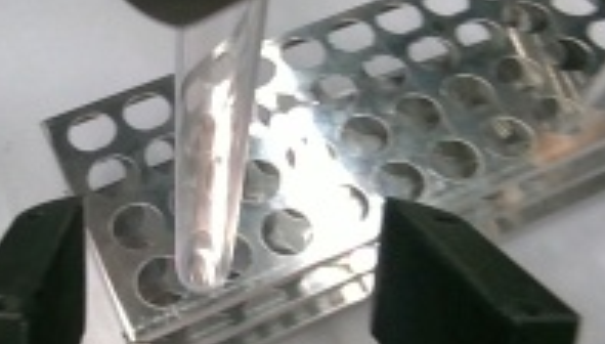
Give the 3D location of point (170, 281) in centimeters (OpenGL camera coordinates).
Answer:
(-4.5, -3.7, -22.2)

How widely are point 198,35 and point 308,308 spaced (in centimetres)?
19.9

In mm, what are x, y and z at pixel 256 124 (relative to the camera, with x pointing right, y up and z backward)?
(-19, 18, -262)

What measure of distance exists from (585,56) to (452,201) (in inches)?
3.66

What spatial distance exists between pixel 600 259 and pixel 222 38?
27.4cm

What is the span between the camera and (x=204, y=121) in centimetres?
11.8

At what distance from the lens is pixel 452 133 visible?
0.875 feet

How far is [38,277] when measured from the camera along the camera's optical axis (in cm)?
7.4

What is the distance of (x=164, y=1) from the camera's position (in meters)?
0.087

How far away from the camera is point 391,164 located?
0.257 m

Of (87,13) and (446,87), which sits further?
(87,13)

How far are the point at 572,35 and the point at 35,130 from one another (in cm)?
25.5

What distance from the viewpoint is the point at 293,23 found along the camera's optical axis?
404 mm

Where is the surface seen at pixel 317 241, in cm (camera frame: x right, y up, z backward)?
(0.4, -2.4, -23.7)

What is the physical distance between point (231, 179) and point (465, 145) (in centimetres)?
15.4

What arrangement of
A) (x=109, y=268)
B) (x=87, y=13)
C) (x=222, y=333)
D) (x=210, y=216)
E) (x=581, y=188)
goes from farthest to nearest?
(x=87, y=13) → (x=581, y=188) → (x=222, y=333) → (x=109, y=268) → (x=210, y=216)

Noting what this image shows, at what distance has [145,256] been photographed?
0.226 meters

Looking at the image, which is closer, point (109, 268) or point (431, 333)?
point (431, 333)

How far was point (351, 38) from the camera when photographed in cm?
33.7

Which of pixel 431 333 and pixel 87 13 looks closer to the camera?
pixel 431 333

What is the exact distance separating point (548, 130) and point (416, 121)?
0.048m

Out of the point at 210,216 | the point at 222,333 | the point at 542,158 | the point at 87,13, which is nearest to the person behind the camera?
the point at 210,216

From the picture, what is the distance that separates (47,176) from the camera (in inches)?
12.79
